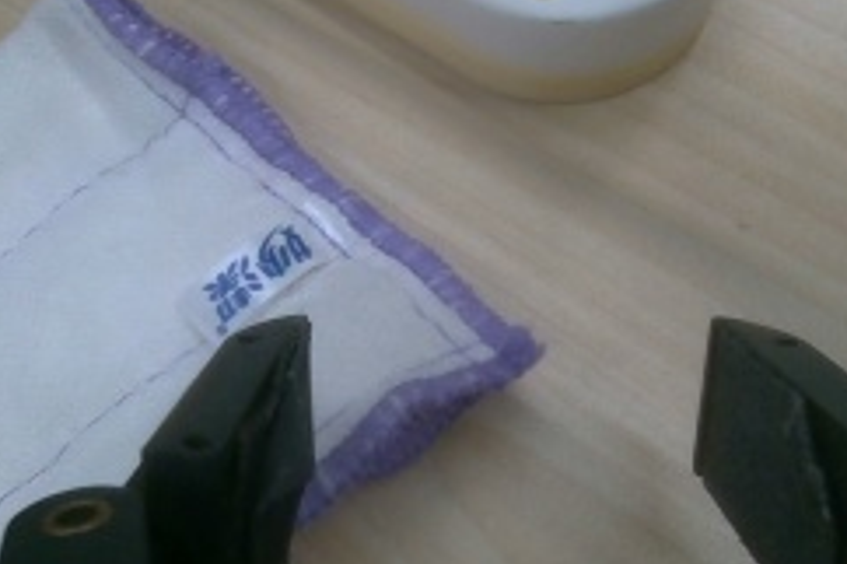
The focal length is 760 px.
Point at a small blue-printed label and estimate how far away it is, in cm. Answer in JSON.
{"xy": [271, 264], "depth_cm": 13.5}
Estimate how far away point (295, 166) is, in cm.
15.0
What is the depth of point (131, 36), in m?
0.161
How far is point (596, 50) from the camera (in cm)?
14.3
